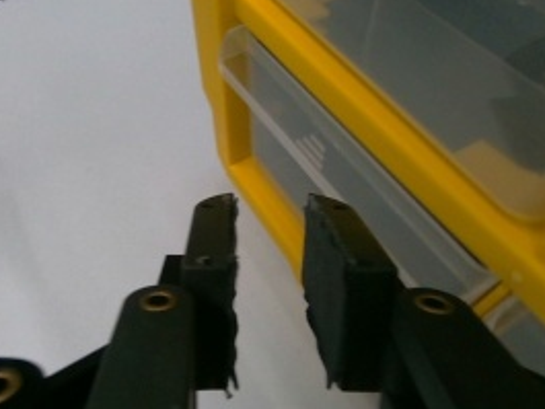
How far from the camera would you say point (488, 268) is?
111mm

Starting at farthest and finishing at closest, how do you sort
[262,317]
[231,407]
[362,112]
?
[262,317] > [231,407] > [362,112]

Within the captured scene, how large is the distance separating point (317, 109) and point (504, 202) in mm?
60

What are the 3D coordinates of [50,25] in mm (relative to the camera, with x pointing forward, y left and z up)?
(321, 169, 136)

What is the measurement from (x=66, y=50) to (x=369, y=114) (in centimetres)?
26.9

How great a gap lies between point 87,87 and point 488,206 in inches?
10.33

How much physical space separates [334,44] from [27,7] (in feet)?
1.028

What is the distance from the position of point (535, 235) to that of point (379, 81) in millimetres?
52

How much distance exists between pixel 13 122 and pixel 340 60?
0.233 meters

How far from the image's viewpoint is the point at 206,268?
75 millimetres

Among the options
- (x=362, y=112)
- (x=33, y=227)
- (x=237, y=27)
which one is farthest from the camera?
(x=33, y=227)

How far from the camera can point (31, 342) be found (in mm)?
199

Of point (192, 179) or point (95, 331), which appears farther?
point (192, 179)

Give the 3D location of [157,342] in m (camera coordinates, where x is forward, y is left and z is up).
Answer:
(0.061, 0.016, -0.019)

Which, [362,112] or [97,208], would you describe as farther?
[97,208]

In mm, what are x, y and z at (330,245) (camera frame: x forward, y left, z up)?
(87, -11, -8)

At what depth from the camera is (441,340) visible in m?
0.065

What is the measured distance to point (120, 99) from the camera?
0.282m

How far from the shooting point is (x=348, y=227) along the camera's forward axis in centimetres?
8.9

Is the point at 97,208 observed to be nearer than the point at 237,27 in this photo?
No

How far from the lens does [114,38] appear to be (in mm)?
314

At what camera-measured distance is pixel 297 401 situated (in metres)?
0.192

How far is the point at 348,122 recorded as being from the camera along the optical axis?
0.423 feet
